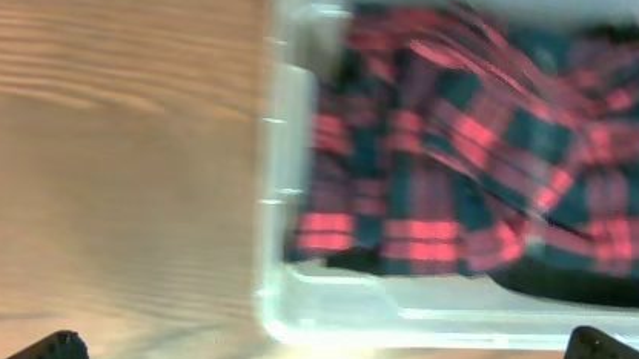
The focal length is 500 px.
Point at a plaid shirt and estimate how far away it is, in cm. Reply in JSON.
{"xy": [521, 141], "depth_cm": 35.4}
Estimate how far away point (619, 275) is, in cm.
36.2
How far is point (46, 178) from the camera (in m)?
0.440
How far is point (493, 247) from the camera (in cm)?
34.5
